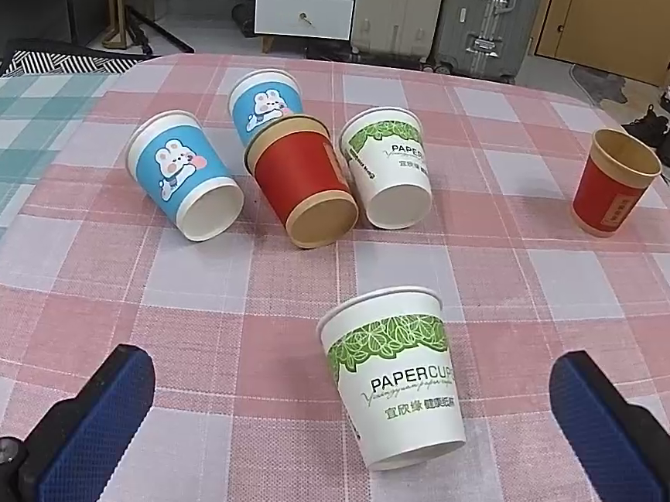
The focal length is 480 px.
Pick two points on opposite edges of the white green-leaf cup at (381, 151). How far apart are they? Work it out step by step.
Real span ≈ 10.3 cm
Opposite edges: (374, 108), (396, 229)
Span in the image = √((396 - 374)² + (229 - 108)²) = 123 px
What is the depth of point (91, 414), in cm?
7.8
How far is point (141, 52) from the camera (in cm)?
165.2
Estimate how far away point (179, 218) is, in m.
0.323
